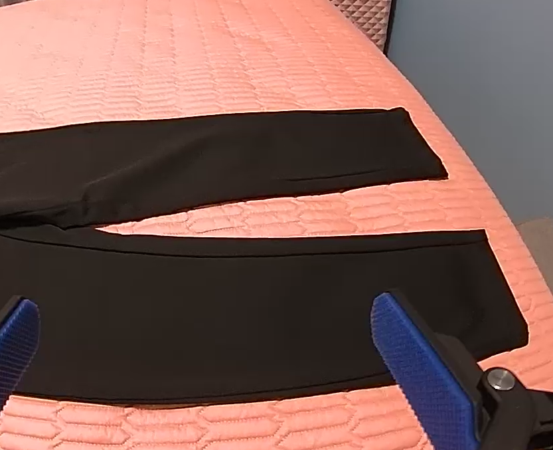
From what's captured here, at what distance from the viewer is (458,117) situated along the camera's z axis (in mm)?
1306

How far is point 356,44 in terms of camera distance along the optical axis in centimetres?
81.0

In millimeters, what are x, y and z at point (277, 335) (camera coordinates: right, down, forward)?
(3, 107, 387)

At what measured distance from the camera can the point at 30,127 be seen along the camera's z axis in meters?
0.57

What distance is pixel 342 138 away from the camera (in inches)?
23.06

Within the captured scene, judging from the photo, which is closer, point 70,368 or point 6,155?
point 70,368

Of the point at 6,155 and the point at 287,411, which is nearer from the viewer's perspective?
the point at 287,411

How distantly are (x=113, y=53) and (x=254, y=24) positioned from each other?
0.33 metres

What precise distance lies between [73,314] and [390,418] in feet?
1.07

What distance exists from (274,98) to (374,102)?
0.570ft

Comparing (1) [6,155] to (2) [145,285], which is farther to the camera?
(1) [6,155]

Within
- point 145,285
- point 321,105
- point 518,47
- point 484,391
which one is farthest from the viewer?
point 518,47

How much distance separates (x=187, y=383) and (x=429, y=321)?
0.818ft

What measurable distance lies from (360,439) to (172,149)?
0.42m

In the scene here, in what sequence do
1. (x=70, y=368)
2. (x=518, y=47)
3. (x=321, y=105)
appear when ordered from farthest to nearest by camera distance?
1. (x=518, y=47)
2. (x=321, y=105)
3. (x=70, y=368)

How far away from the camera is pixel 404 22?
1478mm

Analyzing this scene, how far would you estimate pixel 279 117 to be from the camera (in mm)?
605

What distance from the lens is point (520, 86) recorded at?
3.169 ft

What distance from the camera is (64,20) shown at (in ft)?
2.91

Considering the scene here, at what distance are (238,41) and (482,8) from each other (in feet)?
2.68

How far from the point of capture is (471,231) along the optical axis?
48.8 cm

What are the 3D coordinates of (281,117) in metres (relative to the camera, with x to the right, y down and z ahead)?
(0.010, -0.162, 0.606)

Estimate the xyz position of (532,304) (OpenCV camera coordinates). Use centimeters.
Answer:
(32.3, 10.7, 43.1)
